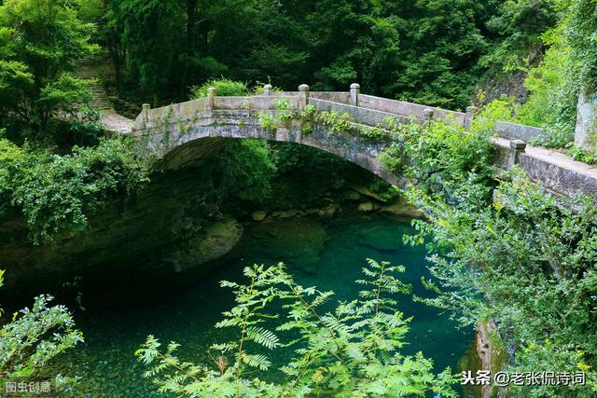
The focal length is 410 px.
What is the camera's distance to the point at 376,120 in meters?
8.17

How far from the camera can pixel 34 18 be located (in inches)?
428

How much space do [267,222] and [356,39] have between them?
8835mm

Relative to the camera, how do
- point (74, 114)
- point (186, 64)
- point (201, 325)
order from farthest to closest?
point (186, 64) > point (74, 114) > point (201, 325)

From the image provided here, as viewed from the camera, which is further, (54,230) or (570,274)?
(54,230)

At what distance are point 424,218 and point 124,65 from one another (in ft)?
48.0

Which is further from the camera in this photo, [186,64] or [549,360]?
[186,64]

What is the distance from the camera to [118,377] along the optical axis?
337 inches

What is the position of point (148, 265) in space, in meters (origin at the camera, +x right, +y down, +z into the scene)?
(-4.75, 2.10, 13.02)

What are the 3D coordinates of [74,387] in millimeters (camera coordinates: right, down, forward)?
(-4473, 3757, 8180)

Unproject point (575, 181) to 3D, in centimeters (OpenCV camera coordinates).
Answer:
(308, -20, 457)

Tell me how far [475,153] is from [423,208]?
1148mm

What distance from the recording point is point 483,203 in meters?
5.33

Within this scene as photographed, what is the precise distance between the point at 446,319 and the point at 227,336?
18.6ft

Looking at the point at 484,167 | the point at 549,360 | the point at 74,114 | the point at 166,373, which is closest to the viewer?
the point at 549,360

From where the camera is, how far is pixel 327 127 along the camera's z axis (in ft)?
29.8

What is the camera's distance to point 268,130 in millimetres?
10117

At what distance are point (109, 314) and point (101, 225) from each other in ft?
7.84

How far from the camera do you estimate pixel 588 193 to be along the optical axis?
4.40 meters

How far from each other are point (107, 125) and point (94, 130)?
1257 millimetres

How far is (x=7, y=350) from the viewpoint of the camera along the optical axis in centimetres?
470

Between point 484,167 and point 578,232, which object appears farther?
point 484,167

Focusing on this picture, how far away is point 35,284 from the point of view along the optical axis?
35.0 ft
